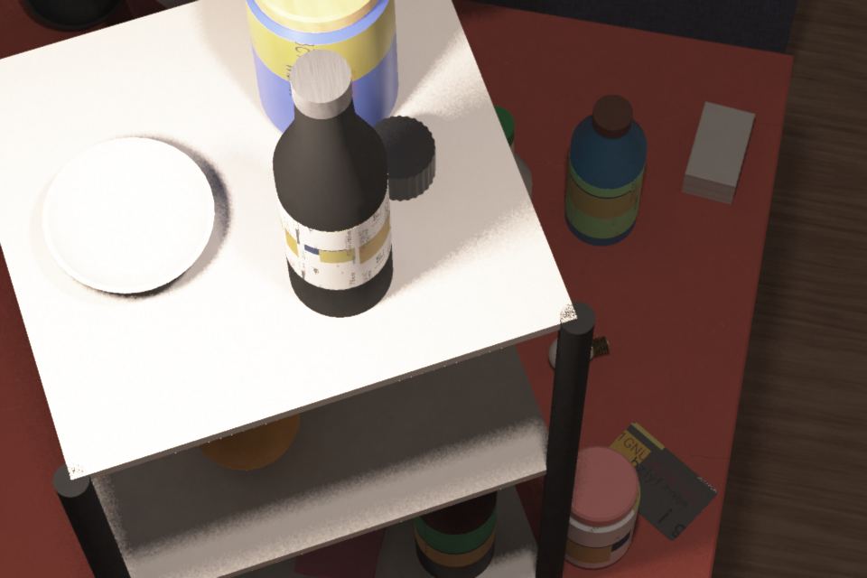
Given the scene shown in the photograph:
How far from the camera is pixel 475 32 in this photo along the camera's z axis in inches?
81.28

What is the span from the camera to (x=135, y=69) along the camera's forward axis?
1.48 metres

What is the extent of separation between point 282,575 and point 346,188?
0.65m

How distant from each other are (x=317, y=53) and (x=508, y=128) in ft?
1.83

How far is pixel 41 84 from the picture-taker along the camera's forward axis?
4.849ft

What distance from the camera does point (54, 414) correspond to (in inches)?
54.85

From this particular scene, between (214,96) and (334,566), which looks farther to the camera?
(334,566)

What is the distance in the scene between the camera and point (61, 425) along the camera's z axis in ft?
4.56

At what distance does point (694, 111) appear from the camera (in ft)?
6.67

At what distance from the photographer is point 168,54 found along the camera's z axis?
1.49 metres

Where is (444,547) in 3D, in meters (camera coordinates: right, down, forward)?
(0.008, 0.186, 1.788)

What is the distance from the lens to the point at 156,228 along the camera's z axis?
1.44 meters

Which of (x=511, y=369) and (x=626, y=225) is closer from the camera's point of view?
(x=511, y=369)

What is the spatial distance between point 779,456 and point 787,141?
39.8 centimetres

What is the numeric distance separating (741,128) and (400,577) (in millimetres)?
455

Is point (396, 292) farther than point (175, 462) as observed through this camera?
No

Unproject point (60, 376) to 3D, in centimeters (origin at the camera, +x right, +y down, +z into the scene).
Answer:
(-21.1, 4.9, 140.2)
